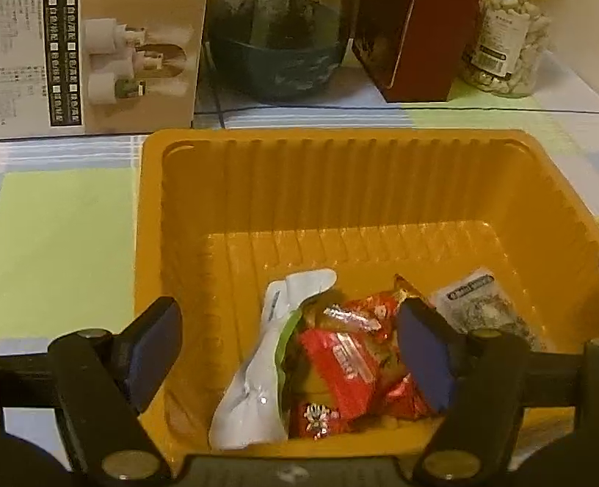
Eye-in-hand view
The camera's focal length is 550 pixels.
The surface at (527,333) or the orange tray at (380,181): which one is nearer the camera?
The surface at (527,333), by the look of it.
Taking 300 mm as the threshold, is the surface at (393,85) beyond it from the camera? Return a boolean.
True
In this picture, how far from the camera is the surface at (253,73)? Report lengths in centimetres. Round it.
Depth: 43 cm.
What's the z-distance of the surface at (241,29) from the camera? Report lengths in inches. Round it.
I'd estimate 16 in.
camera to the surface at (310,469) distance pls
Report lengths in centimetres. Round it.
Depth: 6 cm.
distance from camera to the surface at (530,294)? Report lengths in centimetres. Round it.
It's about 35 cm away.
